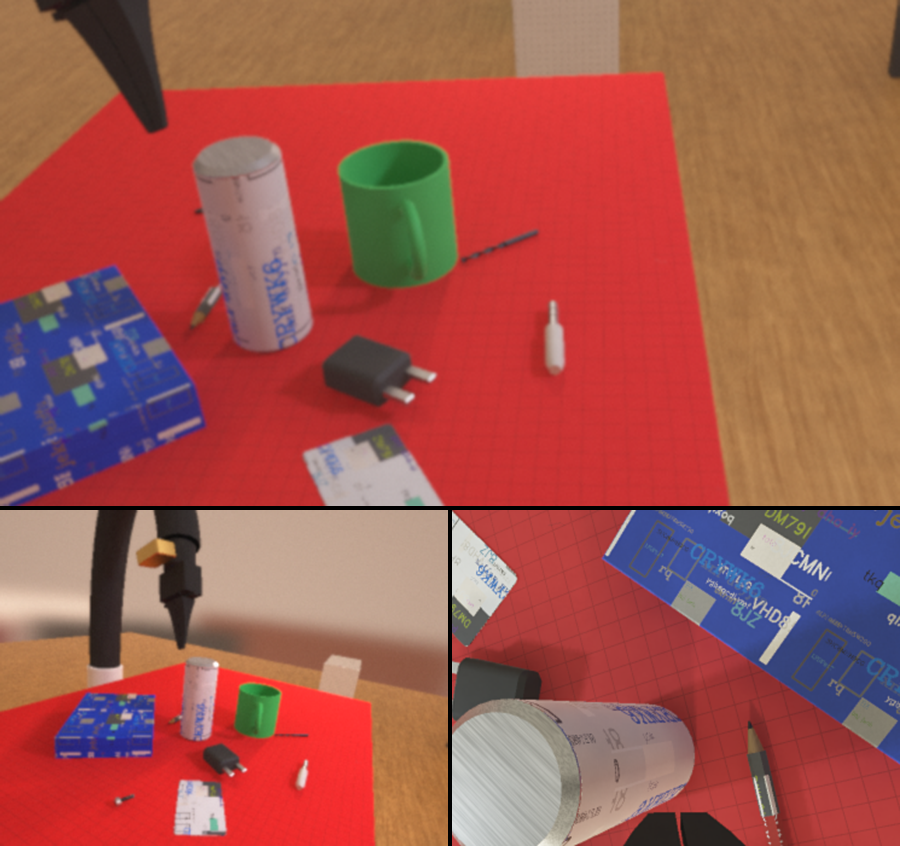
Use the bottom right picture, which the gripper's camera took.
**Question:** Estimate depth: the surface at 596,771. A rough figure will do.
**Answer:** 0.17 meters

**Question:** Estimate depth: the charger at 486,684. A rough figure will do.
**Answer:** 0.30 meters

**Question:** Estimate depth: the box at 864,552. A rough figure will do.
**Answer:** 0.23 meters

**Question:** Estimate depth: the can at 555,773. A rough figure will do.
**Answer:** 0.16 meters

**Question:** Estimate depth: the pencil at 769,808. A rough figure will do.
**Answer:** 0.26 meters

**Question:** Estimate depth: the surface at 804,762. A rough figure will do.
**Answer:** 0.27 meters

